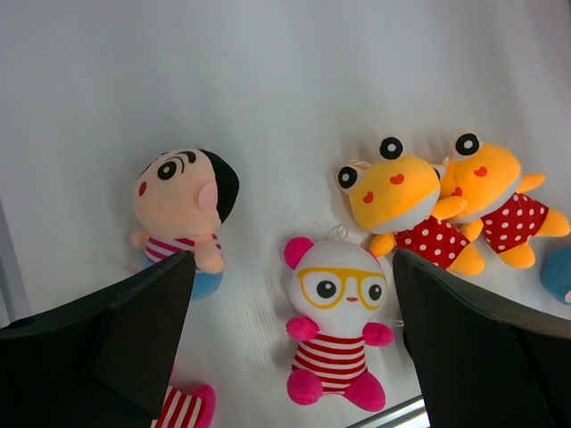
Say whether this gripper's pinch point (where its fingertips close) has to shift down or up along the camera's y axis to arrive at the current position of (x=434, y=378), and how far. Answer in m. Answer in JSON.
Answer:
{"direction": "down", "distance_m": 0.031}

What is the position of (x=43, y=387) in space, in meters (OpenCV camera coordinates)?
(-0.044, 0.031, 0.062)

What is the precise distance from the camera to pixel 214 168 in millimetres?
356

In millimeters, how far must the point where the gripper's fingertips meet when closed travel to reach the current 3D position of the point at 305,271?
258

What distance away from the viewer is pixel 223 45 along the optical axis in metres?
0.456

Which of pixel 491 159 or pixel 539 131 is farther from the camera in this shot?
pixel 539 131

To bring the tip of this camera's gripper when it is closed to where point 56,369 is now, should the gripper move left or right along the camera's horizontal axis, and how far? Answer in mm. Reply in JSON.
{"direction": "left", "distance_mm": 45}

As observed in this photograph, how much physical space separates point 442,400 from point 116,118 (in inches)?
17.55

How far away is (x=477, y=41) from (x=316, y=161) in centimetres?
33.9

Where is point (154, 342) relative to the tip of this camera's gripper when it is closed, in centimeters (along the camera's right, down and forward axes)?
(-4.3, 2.1, -4.1)

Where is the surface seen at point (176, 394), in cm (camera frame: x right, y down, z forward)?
(-12.4, 19.6, 37.5)

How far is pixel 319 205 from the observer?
47.2 cm

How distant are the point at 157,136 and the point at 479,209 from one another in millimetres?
417

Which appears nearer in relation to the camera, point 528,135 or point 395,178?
point 395,178

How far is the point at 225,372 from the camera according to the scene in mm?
431

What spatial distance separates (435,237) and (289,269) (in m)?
0.190

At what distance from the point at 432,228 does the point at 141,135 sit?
37.9cm

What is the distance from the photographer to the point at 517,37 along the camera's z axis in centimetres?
56.4

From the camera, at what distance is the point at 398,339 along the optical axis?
0.484 metres

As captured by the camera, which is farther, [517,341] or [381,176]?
[381,176]

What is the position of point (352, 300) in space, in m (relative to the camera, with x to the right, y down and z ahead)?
(0.071, 0.097, 0.394)

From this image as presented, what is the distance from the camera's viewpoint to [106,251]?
1.346 ft

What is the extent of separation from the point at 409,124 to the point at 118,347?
504mm

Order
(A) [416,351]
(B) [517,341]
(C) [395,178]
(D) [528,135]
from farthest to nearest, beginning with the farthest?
(D) [528,135]
(C) [395,178]
(A) [416,351]
(B) [517,341]

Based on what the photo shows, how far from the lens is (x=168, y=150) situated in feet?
1.420

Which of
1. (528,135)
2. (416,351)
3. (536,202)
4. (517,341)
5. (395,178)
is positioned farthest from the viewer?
(528,135)

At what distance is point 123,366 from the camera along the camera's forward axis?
0.293ft
